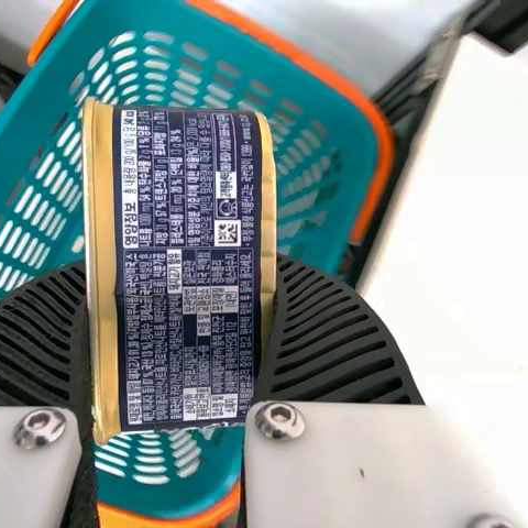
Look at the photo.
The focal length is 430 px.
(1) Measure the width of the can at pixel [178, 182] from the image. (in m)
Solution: 0.05 m.
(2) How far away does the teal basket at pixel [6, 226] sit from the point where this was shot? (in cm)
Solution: 35 cm.
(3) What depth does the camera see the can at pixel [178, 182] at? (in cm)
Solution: 11 cm.
